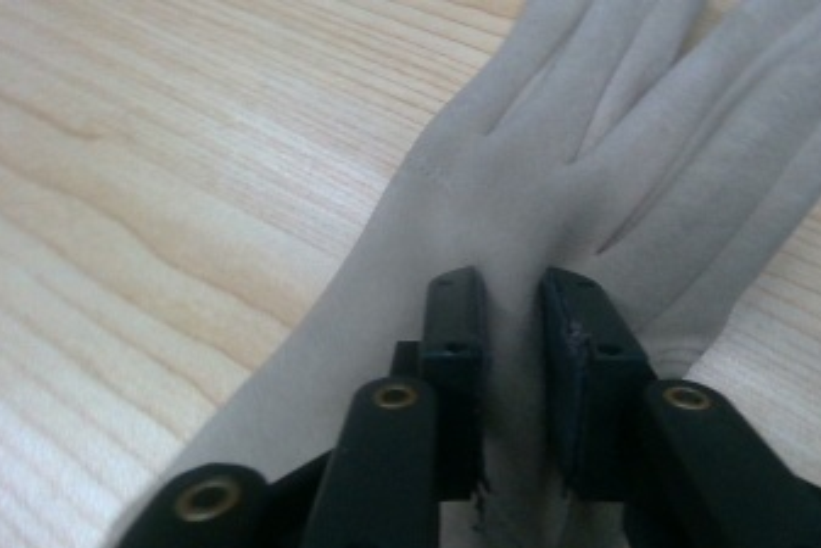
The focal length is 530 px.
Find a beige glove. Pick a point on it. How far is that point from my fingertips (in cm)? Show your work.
Where the fingertips would meet: at (499, 322), depth ≈ 11.2 cm
Beige glove: at (624, 169), depth ≈ 10.2 cm
Ahead = object depth - fingertip depth = 10.2 - 11.2 = -1.0 cm
Right of the fingertips ≈ 2.4 cm
Down from the fingertips ≈ -3.0 cm
Distance = √(ahead² + right² + down²) = √((-1.0)² + 2.4² + (-3.0)²) = 4.0 cm
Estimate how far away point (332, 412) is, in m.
0.09
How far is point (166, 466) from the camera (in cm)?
10.7
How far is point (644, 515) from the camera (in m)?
0.07
